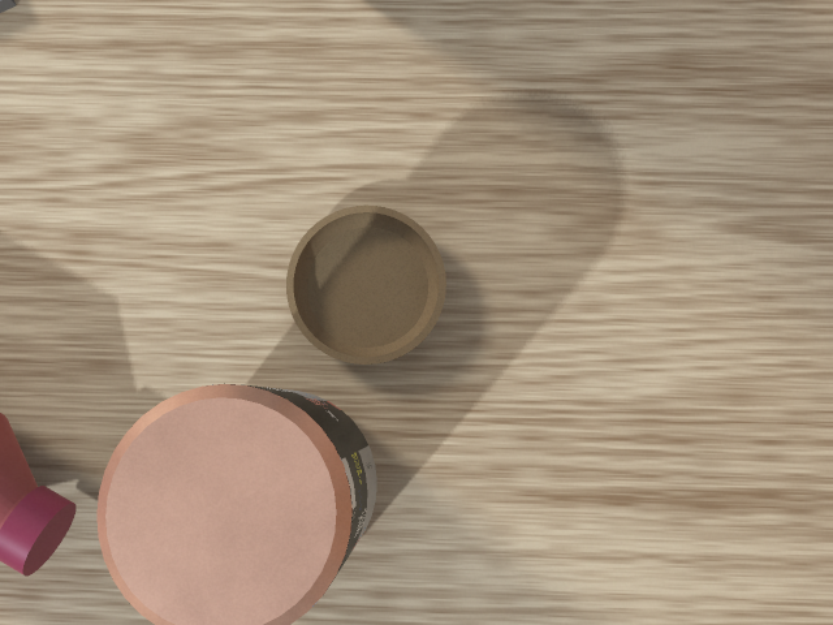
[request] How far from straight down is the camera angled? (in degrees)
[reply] 6
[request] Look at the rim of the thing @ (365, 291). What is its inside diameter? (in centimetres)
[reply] 5.7
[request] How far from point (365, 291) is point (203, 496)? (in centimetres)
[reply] 13.4
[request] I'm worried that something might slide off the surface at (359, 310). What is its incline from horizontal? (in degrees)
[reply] 0
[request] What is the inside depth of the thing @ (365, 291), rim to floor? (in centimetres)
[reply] 0.9
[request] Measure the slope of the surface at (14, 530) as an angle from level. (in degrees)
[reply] 4
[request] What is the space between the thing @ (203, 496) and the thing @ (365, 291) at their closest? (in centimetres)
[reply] 1.6
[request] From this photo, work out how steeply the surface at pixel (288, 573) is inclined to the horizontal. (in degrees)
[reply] 0
